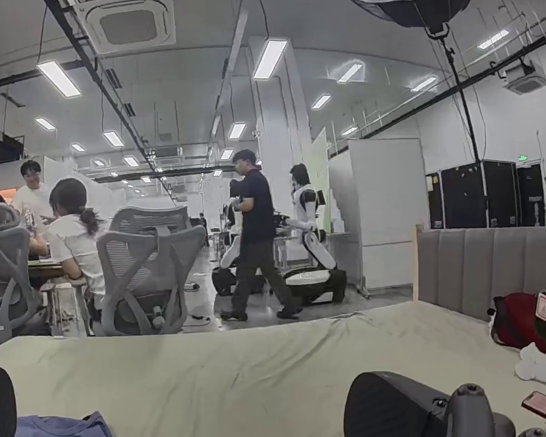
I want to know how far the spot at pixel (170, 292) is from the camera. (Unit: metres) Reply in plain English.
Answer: Around 1.33 m.
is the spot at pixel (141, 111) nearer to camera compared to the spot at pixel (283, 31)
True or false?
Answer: False.
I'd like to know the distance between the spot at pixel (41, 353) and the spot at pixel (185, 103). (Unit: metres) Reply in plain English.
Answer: Close to 8.47 m.
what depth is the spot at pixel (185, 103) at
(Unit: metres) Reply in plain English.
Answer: Close to 8.16 m.
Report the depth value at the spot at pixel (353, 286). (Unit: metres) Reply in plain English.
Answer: Depth: 3.89 m.
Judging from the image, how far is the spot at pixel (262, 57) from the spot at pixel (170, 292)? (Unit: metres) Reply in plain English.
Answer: The distance is about 4.10 m.
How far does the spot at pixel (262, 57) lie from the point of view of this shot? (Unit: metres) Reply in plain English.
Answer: 4.28 m from the camera.
